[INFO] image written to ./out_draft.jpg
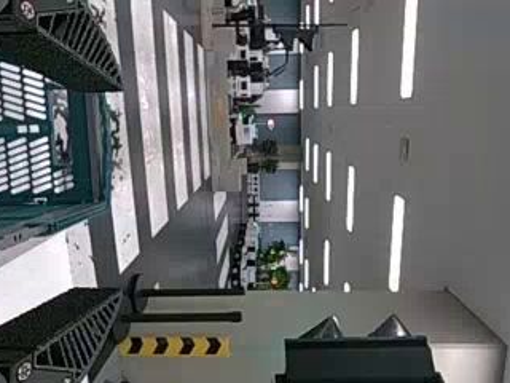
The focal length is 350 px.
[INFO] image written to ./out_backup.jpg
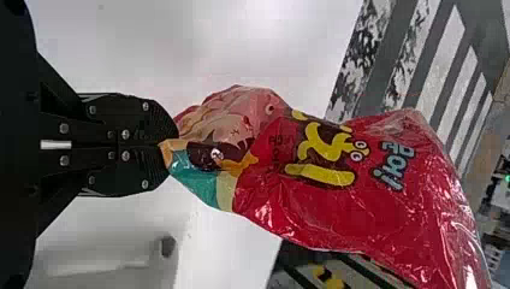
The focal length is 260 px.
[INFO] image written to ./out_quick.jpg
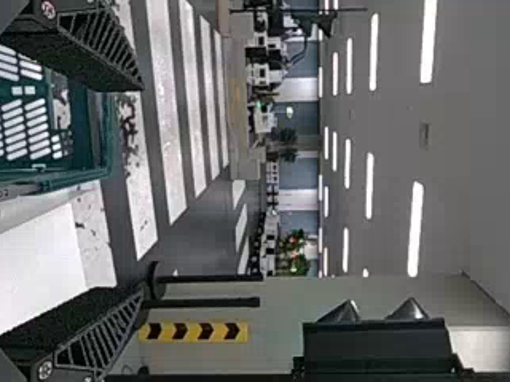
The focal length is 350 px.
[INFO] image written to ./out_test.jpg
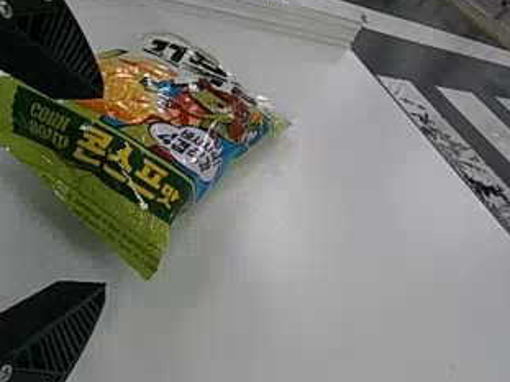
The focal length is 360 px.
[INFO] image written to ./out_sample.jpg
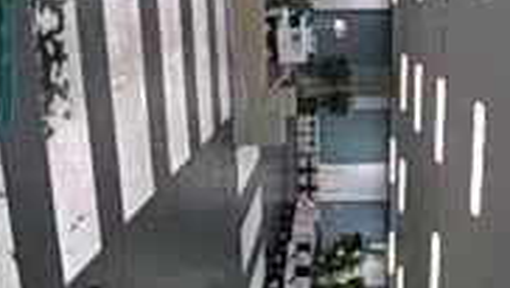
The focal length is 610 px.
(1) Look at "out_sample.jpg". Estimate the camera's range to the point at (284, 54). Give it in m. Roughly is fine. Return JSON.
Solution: {"result_m": 8.9}
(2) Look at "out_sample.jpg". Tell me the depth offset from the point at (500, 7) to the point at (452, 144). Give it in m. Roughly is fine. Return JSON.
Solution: {"result_m": 2.1}
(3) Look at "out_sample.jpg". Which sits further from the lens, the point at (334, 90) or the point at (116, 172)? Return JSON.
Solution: {"result": "point at (334, 90)"}
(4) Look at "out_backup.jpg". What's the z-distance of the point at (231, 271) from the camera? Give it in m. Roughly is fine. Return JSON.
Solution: {"result_m": 0.5}
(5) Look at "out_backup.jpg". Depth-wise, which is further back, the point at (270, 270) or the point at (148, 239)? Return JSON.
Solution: {"result": "point at (270, 270)"}
